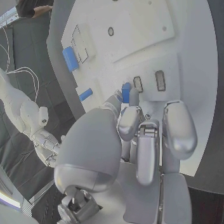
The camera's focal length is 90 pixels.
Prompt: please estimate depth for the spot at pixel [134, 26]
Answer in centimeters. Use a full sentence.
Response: From the lens, the spot at pixel [134, 26] is about 9.1 centimeters away.

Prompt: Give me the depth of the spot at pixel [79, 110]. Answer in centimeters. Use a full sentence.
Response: The camera sees the spot at pixel [79, 110] at a depth of 48.2 centimeters.

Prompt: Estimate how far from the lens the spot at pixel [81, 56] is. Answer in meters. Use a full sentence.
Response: In this image, the depth of the spot at pixel [81, 56] is roughly 0.184 meters.

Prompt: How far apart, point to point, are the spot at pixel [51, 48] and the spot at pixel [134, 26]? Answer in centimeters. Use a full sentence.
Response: In the real scene, the spot at pixel [51, 48] and the spot at pixel [134, 26] are separated by 56.9 centimeters, point to point.

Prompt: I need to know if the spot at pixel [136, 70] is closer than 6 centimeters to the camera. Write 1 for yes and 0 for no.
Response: 0

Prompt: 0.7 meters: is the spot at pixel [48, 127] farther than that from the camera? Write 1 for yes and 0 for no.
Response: 1

